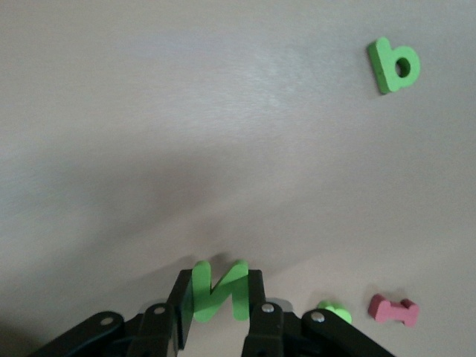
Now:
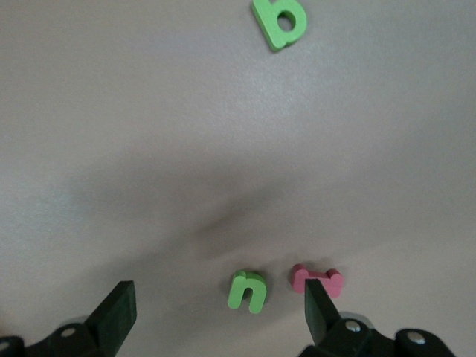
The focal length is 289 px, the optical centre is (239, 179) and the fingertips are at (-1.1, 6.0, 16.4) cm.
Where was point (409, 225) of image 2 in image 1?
out of view
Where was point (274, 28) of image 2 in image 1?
[391, 72]
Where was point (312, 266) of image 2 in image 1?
[389, 296]
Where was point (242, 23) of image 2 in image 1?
[357, 62]
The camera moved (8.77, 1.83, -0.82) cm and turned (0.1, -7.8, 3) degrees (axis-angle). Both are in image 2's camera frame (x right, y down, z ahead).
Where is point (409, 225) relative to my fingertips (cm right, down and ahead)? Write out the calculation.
Match in image 1: out of view, so can't triangulate
Estimated depth ≈ 19.2 cm
Right of the camera = (x - centre x) · depth / focal length = (409 - 239) · 19.2 / 289 = 11.3 cm
Down from the camera = (y - centre y) · depth / focal length = (225 - 179) · 19.2 / 289 = 3.1 cm
Offset = (right, down, depth) - fingertips = (11.3, 3.1, 19.2) - (-1.1, 6.0, 16.4) = (12.4, -2.9, 2.8) cm
Between the fingers? no
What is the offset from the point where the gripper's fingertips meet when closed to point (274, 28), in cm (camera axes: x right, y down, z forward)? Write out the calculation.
Match in image 1: (391, 72)
Lens distortion: small
With the camera's turn undone = (391, 72) rotated by (-0.1, 7.8, -3) degrees = (439, 54)
Shift in x = 439 - 274 = 165 px
Pixels from centre = 439 - 239 = 200 px
Depth = (focal length · move right - pixels from centre · move ahead) / shift = (289 · 8.77 - 200 · (-0.82)) / 165 = (2534.53 - (-164)) / 165 = 2698.53 / 165 = 16.4 cm
Right of the camera = (x - centre x) · depth / focal length = (274 - 239) · 16.4 / 289 = 2.0 cm
Down from the camera = (y - centre y) · depth / focal length = (28 - 179) · 16.4 / 289 = -8.6 cm
Offset = (right, down, depth) - fingertips = (2.0, -8.6, 16.4) - (-1.1, 6.0, 16.4) = (3.1, -14.6, 0.0) cm
Between the fingers? no
